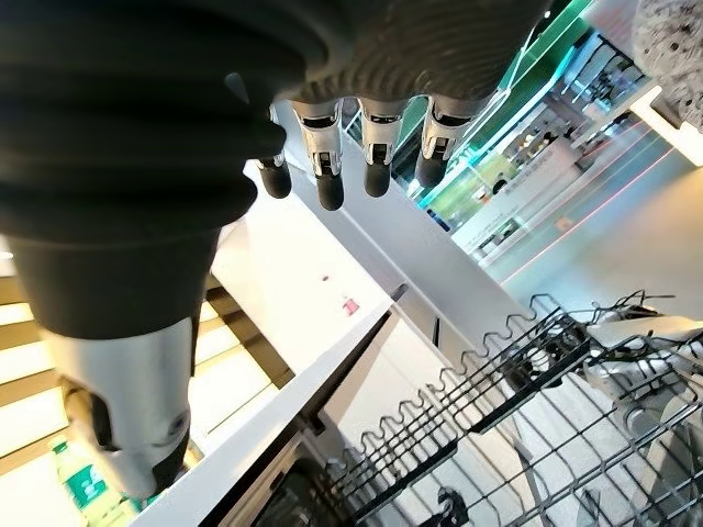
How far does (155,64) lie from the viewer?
1.84 inches

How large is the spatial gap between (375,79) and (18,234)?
78 mm

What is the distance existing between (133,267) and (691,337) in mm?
869

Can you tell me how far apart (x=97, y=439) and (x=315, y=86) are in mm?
92

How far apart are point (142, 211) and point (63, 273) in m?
0.016

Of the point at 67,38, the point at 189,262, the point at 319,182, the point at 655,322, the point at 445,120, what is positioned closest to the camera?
the point at 67,38

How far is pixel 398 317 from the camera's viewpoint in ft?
3.603

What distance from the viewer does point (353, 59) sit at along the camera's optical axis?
2.96 inches

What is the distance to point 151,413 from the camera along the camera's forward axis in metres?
0.070

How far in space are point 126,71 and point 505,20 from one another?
73 millimetres

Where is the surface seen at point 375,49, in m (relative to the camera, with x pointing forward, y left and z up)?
(0.073, -0.009, 0.049)

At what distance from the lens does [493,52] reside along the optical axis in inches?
3.12

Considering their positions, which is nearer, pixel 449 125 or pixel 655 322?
pixel 449 125

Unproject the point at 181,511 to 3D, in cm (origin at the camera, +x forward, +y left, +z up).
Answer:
(27.6, 12.0, -18.2)

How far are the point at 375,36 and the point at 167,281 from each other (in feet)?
0.205

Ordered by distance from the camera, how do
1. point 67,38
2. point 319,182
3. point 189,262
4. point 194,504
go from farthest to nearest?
point 194,504 > point 319,182 > point 189,262 > point 67,38

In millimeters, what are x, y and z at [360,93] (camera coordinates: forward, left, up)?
(92, -7, 49)

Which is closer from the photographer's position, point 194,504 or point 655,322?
point 194,504

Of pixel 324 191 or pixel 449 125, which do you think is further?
pixel 324 191

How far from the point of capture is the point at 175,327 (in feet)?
0.220

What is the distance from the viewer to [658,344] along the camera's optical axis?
628 mm

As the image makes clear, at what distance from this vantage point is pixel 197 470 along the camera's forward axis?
31.1cm

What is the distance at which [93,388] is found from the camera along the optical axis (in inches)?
2.52
